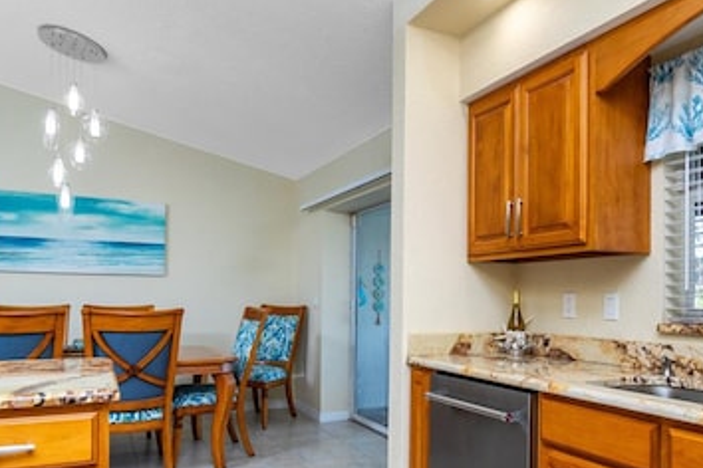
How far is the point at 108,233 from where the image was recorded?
5140 mm

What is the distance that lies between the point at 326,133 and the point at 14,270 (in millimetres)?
2815

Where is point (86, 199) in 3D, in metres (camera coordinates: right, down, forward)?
(-2.26, -0.26, 5.11)

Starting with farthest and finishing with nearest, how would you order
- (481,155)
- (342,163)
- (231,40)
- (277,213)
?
1. (277,213)
2. (342,163)
3. (231,40)
4. (481,155)

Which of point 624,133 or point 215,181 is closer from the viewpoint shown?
point 624,133

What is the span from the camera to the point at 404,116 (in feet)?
8.65

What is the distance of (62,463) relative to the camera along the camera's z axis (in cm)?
144

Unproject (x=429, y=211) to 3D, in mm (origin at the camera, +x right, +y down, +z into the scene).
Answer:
(370, -94, 2593)

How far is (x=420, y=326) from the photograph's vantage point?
98.1 inches

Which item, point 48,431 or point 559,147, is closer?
point 48,431

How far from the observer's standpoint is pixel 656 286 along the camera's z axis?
2046 millimetres

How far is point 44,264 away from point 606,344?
4549 millimetres

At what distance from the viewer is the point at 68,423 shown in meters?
1.46

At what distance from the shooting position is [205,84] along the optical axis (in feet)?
13.9

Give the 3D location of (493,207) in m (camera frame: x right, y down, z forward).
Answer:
(0.63, -0.11, 2.46)

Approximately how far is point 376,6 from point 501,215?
4.13 ft

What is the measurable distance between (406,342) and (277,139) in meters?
2.95

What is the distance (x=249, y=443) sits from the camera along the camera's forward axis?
3984 mm

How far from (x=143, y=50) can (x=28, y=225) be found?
2.02 m

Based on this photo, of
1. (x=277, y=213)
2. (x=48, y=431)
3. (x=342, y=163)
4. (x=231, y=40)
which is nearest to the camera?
(x=48, y=431)

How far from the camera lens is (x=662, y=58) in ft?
7.07

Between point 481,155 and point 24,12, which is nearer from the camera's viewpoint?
point 481,155

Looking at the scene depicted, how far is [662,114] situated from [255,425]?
4.17 m
